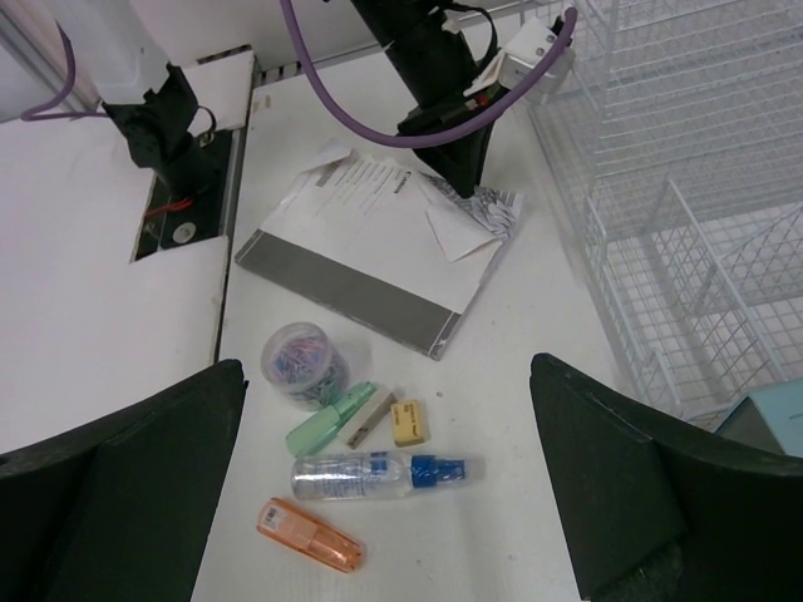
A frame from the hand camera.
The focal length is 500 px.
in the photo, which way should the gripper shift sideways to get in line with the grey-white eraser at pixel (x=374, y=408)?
left
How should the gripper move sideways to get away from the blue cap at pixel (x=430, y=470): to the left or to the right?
left
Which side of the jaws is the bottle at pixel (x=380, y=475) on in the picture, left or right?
left
